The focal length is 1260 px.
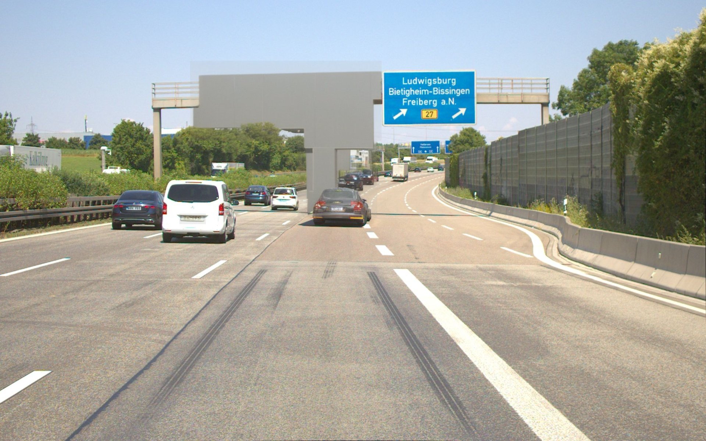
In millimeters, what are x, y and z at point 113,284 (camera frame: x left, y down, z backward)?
(3963, 1132, -21072)

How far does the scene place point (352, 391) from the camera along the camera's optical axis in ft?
32.7

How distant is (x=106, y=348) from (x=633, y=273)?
14.8 meters

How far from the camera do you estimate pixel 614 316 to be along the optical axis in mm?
16416

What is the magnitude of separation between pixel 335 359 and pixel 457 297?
7726 millimetres

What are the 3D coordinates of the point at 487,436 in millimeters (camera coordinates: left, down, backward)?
(-888, 1422, -8180)

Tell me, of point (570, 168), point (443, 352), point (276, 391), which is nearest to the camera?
point (276, 391)

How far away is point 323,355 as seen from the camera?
12082 millimetres

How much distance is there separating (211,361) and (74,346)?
1.86 meters

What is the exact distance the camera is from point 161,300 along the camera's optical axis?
17.7 m

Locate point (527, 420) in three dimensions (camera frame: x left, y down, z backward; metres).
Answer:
(-1.22, 1.40, -8.71)

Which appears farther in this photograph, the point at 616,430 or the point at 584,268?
the point at 584,268

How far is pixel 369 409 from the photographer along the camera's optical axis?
9.09 meters

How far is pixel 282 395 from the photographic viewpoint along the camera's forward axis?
31.7 feet

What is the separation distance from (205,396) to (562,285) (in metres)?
13.7

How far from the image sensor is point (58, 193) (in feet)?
148

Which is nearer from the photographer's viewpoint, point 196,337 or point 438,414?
point 438,414

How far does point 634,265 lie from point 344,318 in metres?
11.1

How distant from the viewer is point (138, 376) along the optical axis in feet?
34.8

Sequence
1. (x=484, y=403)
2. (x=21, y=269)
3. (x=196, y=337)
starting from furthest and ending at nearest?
1. (x=21, y=269)
2. (x=196, y=337)
3. (x=484, y=403)

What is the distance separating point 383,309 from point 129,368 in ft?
20.9

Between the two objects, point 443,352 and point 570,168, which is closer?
point 443,352

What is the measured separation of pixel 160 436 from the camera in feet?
26.2
